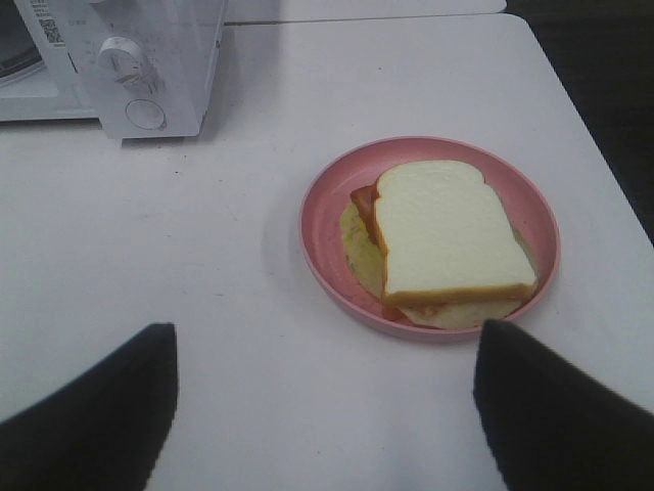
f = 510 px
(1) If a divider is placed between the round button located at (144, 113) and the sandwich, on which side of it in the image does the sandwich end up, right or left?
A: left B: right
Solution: B
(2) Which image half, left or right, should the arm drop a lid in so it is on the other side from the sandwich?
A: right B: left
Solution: B
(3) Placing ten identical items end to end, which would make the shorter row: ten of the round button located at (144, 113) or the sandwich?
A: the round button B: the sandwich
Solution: A
